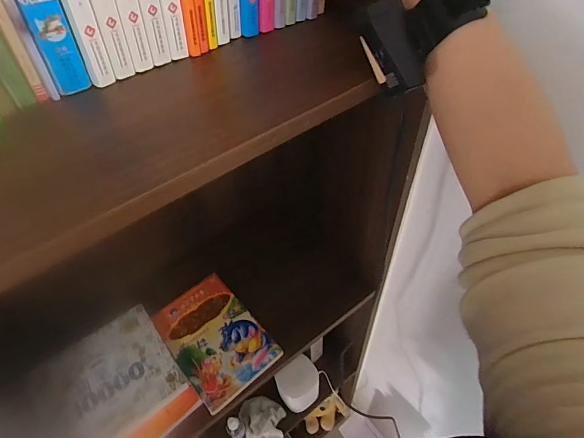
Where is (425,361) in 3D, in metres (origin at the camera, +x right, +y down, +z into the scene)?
(0.260, 0.278, 0.729)

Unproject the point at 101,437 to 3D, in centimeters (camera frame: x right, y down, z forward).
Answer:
(-25.7, 29.4, 50.3)

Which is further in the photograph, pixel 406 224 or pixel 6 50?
pixel 406 224

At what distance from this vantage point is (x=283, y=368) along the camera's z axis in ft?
2.877

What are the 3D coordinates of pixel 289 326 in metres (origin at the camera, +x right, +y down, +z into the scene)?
(-0.006, 0.240, 0.833)

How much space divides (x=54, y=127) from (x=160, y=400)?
41.2 cm

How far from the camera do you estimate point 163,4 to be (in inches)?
12.33

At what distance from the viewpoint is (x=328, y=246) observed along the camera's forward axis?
0.751m

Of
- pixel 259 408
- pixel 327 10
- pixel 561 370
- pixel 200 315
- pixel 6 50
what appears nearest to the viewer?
pixel 561 370

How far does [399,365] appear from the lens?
32.42 inches

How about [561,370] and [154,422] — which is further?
[154,422]

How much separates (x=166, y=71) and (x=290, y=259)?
0.522 meters

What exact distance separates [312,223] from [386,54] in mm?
492

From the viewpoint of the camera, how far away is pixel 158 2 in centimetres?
31.1

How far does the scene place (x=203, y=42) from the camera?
35.0cm

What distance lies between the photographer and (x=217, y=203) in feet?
2.665

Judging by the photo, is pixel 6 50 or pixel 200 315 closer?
pixel 6 50

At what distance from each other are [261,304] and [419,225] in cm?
43.0

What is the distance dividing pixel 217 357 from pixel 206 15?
486 millimetres

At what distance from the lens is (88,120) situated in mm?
329

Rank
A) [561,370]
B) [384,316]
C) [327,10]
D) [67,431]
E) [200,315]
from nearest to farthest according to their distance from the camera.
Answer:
[561,370], [327,10], [67,431], [200,315], [384,316]

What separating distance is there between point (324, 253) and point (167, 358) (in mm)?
349

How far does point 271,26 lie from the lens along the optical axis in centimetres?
37.7
